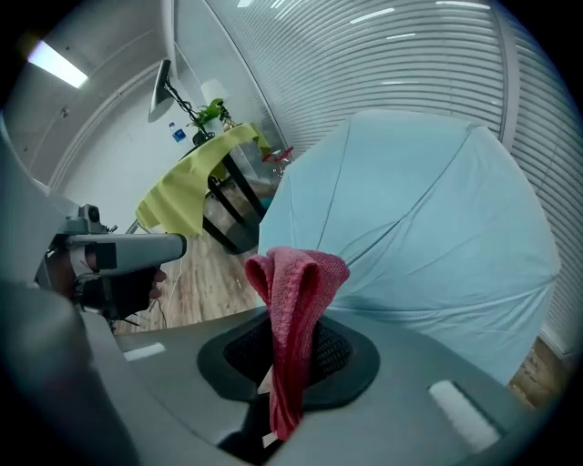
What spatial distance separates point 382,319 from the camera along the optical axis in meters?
0.133

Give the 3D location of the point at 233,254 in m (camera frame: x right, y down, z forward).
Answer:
(-0.534, 0.181, 1.204)

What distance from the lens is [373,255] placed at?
0.168 meters

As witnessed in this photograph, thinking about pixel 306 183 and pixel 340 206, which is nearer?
pixel 340 206

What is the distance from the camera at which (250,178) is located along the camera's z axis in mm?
2371

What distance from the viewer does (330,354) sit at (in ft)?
0.203

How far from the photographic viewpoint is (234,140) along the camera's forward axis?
0.560 meters

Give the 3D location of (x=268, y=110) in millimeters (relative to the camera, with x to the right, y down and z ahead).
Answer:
(-167, -890, 779)

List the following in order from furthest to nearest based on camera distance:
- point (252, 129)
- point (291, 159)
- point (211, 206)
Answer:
point (211, 206)
point (291, 159)
point (252, 129)

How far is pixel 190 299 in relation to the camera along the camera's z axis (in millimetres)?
1058

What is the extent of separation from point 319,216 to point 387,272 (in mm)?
153

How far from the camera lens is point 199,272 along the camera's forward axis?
1.249 meters

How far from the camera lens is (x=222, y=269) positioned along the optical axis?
1.135m

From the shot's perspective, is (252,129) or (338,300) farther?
(252,129)

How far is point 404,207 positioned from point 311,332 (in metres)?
0.189

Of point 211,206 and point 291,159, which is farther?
point 211,206

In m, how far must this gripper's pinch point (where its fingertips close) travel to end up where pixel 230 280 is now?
1.077

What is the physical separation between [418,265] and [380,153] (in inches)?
7.51

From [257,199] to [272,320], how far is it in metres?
1.158

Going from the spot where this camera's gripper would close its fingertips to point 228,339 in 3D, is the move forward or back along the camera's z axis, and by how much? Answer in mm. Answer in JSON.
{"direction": "back", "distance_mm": 58}

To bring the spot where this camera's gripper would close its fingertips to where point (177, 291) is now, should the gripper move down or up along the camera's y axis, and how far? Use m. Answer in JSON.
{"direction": "down", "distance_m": 0.588}

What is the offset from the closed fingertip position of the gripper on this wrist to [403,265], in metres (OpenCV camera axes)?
(0.144, -0.015, 0.033)

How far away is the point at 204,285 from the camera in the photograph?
1.106m

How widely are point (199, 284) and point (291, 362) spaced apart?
144.6 cm

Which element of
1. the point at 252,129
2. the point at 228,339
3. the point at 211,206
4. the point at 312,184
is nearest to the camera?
the point at 228,339

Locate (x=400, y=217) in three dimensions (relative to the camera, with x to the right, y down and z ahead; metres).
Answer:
(0.145, -0.022, 0.155)

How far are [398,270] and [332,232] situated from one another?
0.378 ft
